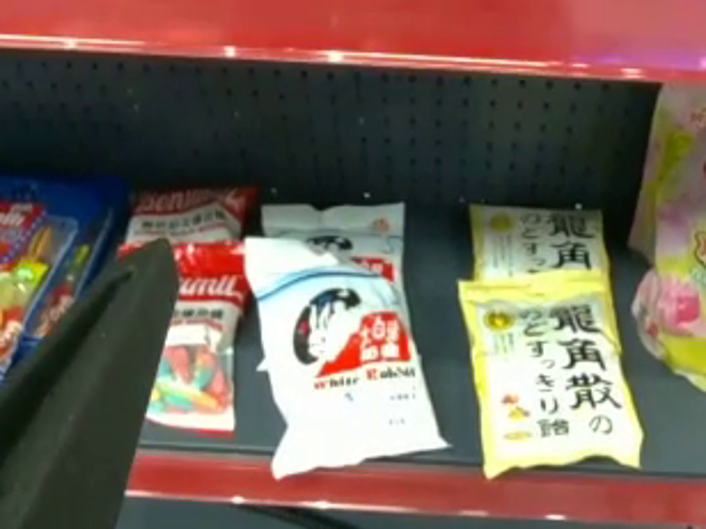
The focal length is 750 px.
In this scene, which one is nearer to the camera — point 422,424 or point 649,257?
point 422,424

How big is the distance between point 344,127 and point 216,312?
200 mm

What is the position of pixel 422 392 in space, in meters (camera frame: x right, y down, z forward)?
(0.055, 0.100, 0.577)

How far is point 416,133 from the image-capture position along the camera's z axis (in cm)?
68.1

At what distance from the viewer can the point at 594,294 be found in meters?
0.637

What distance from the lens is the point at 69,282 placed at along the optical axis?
689 mm

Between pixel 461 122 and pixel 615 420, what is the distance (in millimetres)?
283

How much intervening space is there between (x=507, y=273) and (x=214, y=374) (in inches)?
10.31

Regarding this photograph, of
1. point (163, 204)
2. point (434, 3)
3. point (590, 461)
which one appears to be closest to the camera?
point (434, 3)

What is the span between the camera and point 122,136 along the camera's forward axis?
73.6 cm

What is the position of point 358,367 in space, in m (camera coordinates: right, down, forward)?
(0.006, 0.080, 0.575)

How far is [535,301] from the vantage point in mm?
634

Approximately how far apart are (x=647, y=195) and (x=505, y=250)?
13.0 centimetres

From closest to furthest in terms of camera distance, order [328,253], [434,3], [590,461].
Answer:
[434,3], [590,461], [328,253]

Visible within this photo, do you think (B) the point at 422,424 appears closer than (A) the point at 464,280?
Yes

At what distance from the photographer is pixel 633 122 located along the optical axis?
638mm

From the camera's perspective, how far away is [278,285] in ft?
1.986

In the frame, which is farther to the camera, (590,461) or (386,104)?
(386,104)

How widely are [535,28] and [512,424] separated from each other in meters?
0.352

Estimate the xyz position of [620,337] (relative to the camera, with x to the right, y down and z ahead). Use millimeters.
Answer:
(229, 64, 631)

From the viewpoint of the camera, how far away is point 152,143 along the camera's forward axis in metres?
0.734

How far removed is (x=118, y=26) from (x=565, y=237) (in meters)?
0.469

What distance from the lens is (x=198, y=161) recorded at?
0.743 metres
